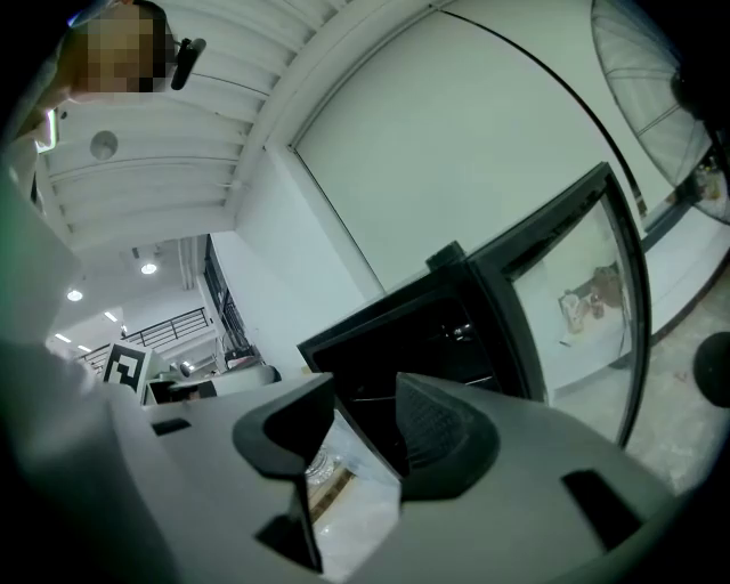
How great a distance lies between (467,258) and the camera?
0.391 feet

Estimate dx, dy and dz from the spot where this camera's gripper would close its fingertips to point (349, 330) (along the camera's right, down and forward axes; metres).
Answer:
(-0.016, 0.016, 0.163)

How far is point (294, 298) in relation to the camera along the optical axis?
56.41 inches

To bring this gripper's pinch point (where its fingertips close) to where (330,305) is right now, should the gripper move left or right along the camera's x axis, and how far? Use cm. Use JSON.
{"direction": "left", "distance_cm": 23.7}

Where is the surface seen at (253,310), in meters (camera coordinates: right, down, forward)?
(-1.440, 0.309, 2.016)

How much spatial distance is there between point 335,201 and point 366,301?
2.503 ft

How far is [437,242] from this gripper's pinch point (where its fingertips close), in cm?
95.3

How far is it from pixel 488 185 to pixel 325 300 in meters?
1.224

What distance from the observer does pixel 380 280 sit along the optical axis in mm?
1161

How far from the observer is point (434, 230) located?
89.9 centimetres

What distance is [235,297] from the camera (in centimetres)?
231.0

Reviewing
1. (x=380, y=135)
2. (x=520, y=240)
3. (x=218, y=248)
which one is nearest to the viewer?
(x=520, y=240)

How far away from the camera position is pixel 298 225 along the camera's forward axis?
118.5 cm

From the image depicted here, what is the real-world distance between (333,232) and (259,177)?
1.065 m

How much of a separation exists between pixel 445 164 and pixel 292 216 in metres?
1.076

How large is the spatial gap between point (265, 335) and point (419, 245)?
6.952ft

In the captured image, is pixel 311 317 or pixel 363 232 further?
pixel 311 317

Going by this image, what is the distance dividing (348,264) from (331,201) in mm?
534

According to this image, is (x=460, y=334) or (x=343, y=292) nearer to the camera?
(x=460, y=334)

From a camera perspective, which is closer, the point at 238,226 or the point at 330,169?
the point at 330,169

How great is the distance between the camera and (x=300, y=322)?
1486 mm

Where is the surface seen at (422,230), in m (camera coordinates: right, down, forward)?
(0.334, -0.322, 0.931)

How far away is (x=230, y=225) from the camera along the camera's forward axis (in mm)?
1728

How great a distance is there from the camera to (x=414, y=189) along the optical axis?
88.3cm

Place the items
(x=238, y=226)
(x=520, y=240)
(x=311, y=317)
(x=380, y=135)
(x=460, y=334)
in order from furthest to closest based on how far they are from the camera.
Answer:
1. (x=238, y=226)
2. (x=311, y=317)
3. (x=380, y=135)
4. (x=460, y=334)
5. (x=520, y=240)

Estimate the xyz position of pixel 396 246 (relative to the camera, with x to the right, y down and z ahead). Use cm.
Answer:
(19.9, -25.0, 104.1)

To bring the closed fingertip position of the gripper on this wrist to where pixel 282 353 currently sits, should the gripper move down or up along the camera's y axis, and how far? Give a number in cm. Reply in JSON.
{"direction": "down", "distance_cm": 74.0}
